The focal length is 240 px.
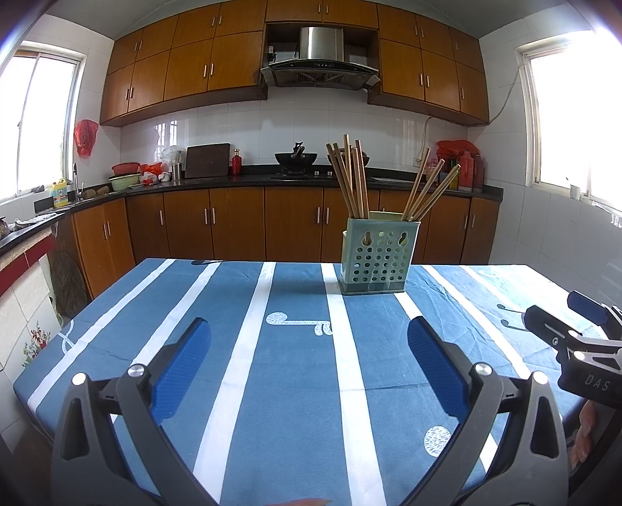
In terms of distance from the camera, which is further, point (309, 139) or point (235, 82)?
point (309, 139)

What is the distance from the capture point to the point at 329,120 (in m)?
1.81

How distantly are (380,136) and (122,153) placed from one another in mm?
2589

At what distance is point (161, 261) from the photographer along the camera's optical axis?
0.52 meters

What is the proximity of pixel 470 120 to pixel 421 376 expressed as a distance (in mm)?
2343

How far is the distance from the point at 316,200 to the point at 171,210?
39.93 inches

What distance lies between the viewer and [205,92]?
1350 mm

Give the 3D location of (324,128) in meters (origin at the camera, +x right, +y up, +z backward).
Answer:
(0.117, 1.069, -1.835)

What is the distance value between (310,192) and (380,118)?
3.528 feet

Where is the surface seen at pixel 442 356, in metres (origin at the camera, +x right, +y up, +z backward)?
(0.052, -0.040, -0.077)

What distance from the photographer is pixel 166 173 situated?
5.870 feet

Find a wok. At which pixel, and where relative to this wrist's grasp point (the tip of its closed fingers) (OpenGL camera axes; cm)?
[295,157], offset (-10.1, 68.5, -139.1)

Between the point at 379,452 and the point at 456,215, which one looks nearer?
the point at 379,452

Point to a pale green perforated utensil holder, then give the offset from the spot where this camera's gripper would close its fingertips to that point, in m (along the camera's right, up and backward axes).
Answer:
(376, 257), offset (0.116, 0.028, -0.276)

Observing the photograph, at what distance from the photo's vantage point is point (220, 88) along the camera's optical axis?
1349mm

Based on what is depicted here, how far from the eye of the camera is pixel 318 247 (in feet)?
5.27

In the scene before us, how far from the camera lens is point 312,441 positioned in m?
0.17

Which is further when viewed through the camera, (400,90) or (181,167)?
(181,167)

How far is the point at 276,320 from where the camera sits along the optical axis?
347 millimetres
